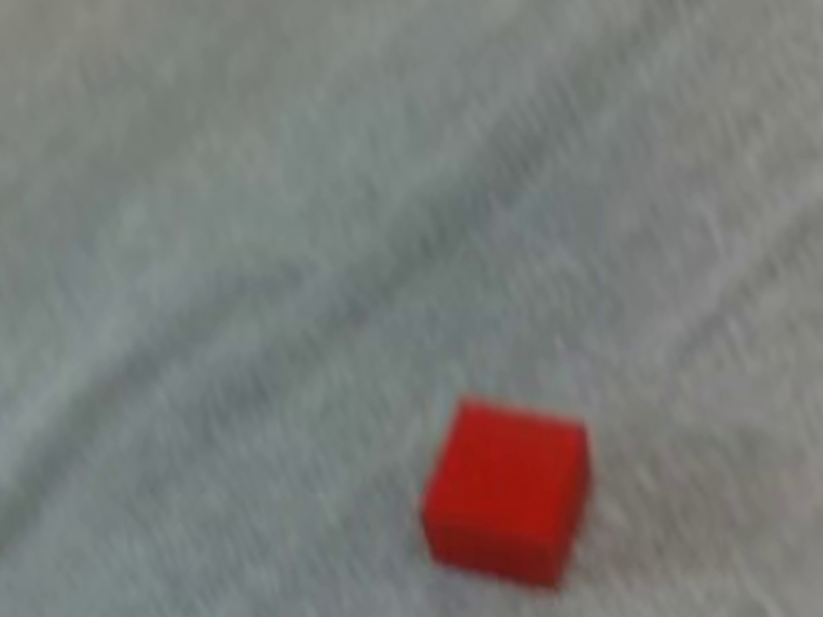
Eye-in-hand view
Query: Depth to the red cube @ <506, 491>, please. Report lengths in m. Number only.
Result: 0.40
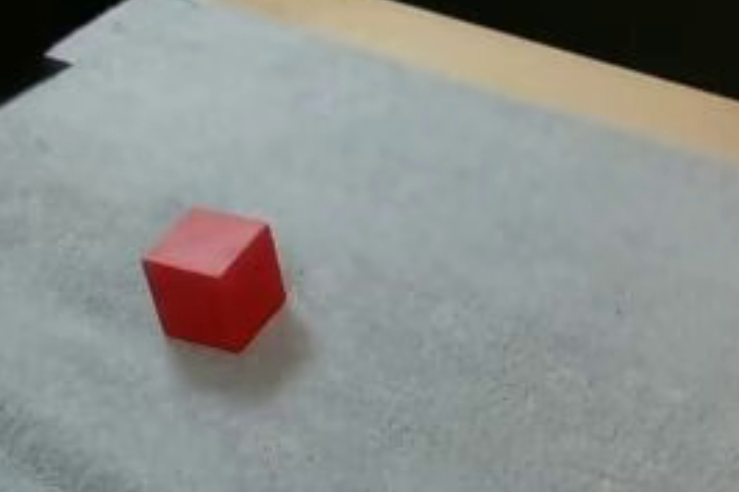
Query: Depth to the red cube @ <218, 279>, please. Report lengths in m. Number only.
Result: 0.66
